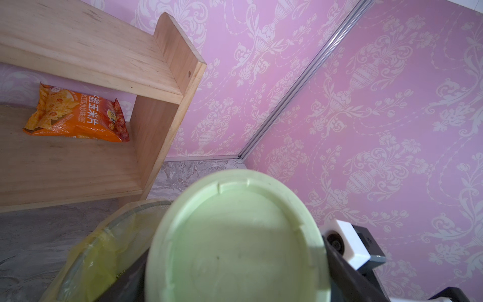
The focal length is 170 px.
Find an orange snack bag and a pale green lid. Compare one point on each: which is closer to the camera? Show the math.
Orange snack bag: pixel (71, 113), depth ≈ 31.5 cm
Pale green lid: pixel (237, 246), depth ≈ 8.0 cm
Compare the depths: 8.0 < 31.5
Closer to the camera: pale green lid
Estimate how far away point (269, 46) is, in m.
0.608
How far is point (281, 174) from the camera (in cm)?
91.2
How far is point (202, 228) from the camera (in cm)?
7.9
